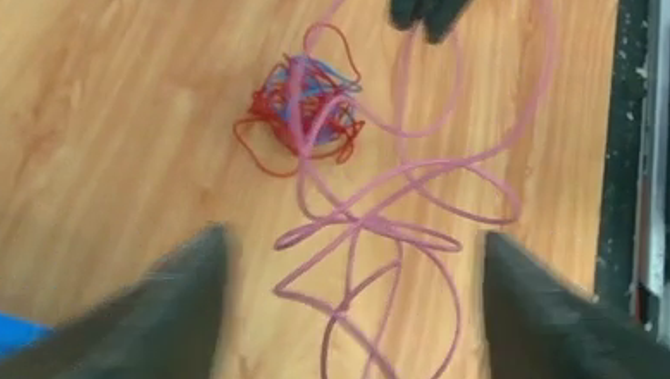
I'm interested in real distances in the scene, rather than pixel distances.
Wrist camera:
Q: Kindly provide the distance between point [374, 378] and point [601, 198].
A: My estimate is 21.6 cm.
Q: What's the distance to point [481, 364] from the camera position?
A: The depth is 45.5 cm.
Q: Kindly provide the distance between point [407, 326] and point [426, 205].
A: My estimate is 8.2 cm.
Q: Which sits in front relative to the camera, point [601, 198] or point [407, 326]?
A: Point [407, 326] is in front.
